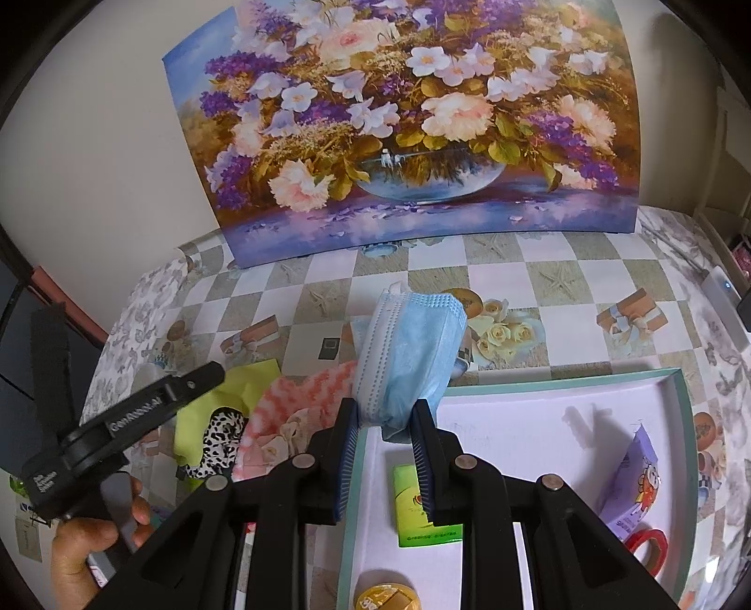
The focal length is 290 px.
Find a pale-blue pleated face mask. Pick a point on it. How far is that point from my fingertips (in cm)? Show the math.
Where the fingertips would meet: at (382, 409), depth: about 12.9 cm
Pale-blue pleated face mask: at (413, 337), depth: about 12.5 cm
Forward = object depth - fingertip depth = 12.5 - 12.9 = -0.4 cm
Right of the fingertips: about 1.3 cm
Down from the fingertips: about -3.3 cm
Distance = sqrt(forward^2 + right^2 + down^2) = sqrt((-0.4)^2 + 1.3^2 + (-3.3)^2) = 3.6 cm
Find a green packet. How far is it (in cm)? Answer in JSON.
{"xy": [416, 530], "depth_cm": 16.3}
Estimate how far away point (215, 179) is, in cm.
31.4
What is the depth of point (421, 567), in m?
0.163
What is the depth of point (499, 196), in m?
0.286
